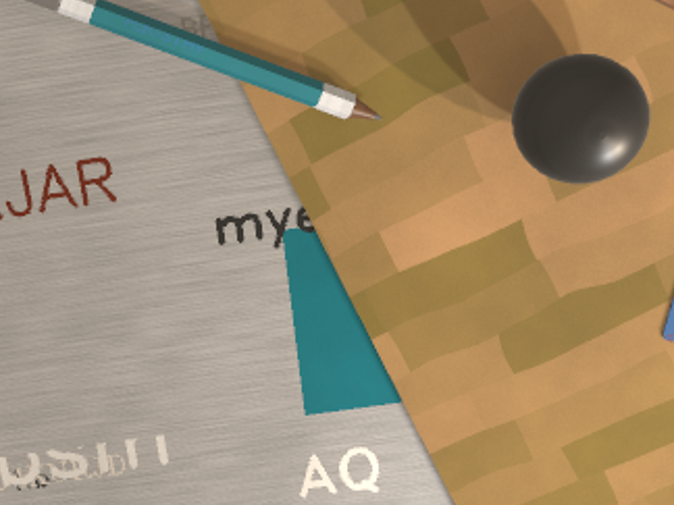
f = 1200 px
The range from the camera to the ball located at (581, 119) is 39 centimetres.
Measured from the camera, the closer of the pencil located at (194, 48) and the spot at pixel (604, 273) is the pencil located at (194, 48).
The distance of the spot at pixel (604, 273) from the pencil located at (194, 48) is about 17 centimetres.
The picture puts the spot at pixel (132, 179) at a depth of 42 centimetres.
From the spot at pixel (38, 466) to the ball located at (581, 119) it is 24 centimetres.
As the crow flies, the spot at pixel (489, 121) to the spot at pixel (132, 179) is 13 centimetres.
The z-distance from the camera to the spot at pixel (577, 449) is 48 centimetres.
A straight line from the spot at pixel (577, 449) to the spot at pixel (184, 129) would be 20 centimetres long.
